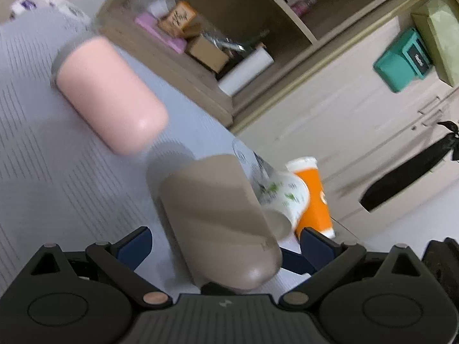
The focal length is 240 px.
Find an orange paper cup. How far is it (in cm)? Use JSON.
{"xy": [316, 217], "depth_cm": 35.4}
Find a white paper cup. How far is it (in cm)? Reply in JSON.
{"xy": [285, 197], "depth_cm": 29.4}
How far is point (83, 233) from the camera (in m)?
0.143
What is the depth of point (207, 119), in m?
0.358
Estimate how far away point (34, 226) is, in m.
0.116
